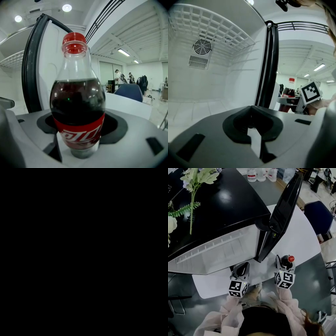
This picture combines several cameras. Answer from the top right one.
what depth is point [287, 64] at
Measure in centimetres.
Depth: 309.6 cm.
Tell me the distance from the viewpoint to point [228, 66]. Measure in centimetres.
It's roughly 26.9 cm from the lens.
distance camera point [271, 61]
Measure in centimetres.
That's 15.1 cm.
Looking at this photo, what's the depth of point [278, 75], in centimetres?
I'd say 509.4 cm.
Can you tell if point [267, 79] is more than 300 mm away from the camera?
nope
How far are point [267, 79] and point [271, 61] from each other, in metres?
Somewhere around 0.063 m.
